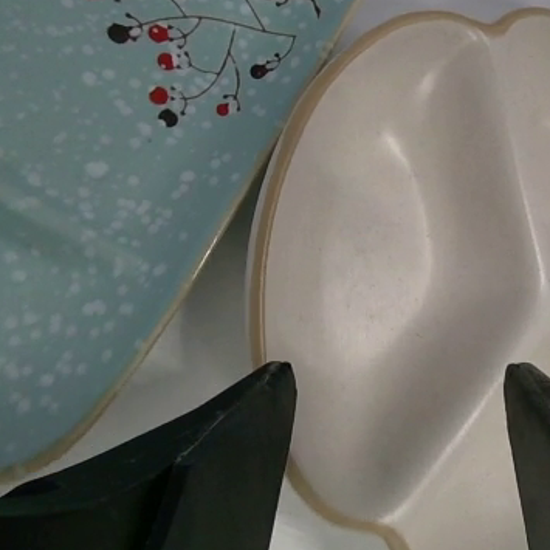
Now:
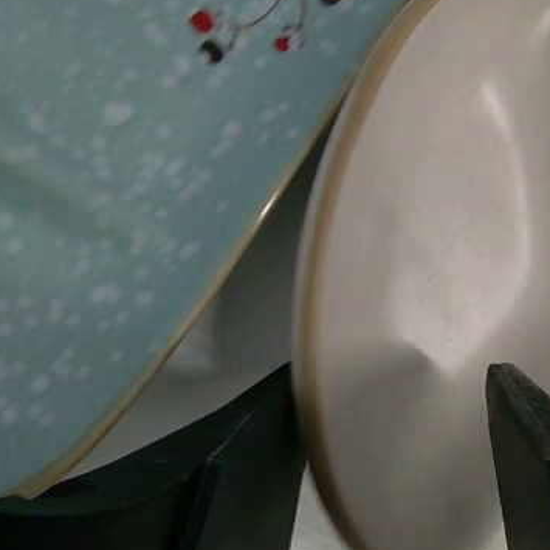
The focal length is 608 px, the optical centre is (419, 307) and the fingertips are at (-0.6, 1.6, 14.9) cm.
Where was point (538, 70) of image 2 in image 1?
[427, 118]
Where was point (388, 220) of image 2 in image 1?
[315, 239]
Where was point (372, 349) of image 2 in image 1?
[310, 345]
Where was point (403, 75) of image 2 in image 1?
[318, 129]
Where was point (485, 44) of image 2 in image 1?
[382, 101]
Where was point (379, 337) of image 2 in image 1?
[315, 335]
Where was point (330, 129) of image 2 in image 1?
[264, 172]
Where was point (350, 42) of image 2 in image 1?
[276, 105]
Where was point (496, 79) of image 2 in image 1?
[394, 127]
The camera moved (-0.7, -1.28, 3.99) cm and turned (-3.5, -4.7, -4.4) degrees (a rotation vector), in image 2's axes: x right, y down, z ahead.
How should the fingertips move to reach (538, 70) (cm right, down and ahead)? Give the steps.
In image 1: (427, 118)
Lens distortion: small
With the camera's turn undone = (427, 118) rotated by (3.5, 4.7, 4.4) degrees = (494, 78)
Disparity in x = 494 - 538 = -44 px
Pixels from centre = 494 - 419 = 75 px
Depth = (focal length * move right - pixels from centre * move ahead) / disparity = (608 * (-0.7) - 75 * 3.99) / (-44) = (-425.6 - 299.25) / (-44) = -724.85 / (-44) = 16.5 cm
Right of the camera = (x - centre x) * depth / focal length = (538 - 419) * 16.5 / 608 = 3.2 cm
Down from the camera = (y - centre y) * depth / focal length = (70 - 307) * 16.5 / 608 = -6.4 cm
Offset = (right, down, depth) - fingertips = (3.2, -6.4, 16.5) - (-0.6, 1.6, 14.9) = (3.8, -8.0, 1.6) cm
Between the fingers? no
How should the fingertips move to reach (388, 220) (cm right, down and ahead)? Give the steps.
In image 1: (315, 239)
Lens distortion: small
With the camera's turn undone = (315, 239) rotated by (3.5, 4.7, 4.4) degrees = (372, 196)
Disparity in y = 196 - 220 = -24 px
Pixels from centre = 196 - 307 = -111 px
Depth = (focal length * move down - pixels from centre * move ahead) / disparity = (608 * (-1.28) - (-111) * 3.99) / (-24) = (-778.24 - (-442.89)) / (-24) = -335.35 / (-24) = 14.0 cm
Right of the camera = (x - centre x) * depth / focal length = (388 - 419) * 14.0 / 608 = -0.7 cm
Down from the camera = (y - centre y) * depth / focal length = (220 - 307) * 14.0 / 608 = -2.0 cm
Offset = (right, down, depth) - fingertips = (-0.7, -2.0, 14.0) - (-0.6, 1.6, 14.9) = (-0.1, -3.6, -0.9) cm
Between the fingers? no
